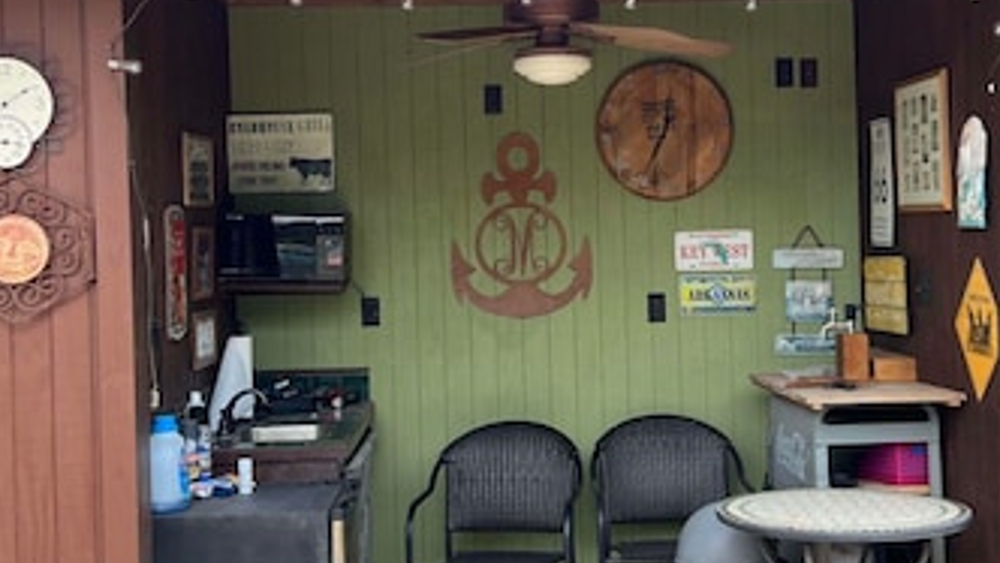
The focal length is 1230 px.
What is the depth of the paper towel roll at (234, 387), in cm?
414.8
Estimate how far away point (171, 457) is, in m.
3.363
